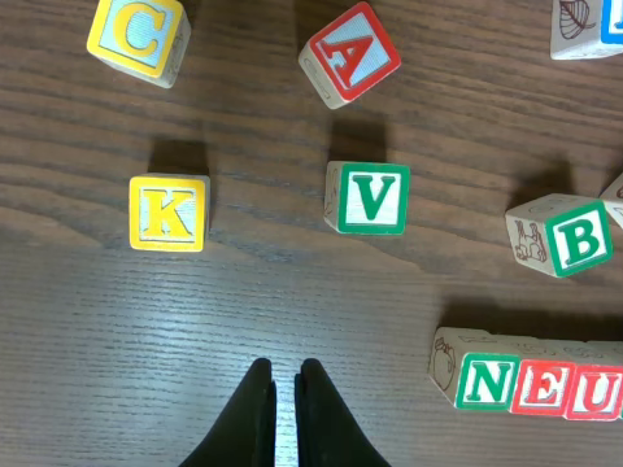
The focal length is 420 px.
estimated depth of point [305, 142] (inches) = 8.0
depth at point [478, 118] (inches) = 8.5
d(point [478, 118], point [314, 444]) (inches) = 7.7
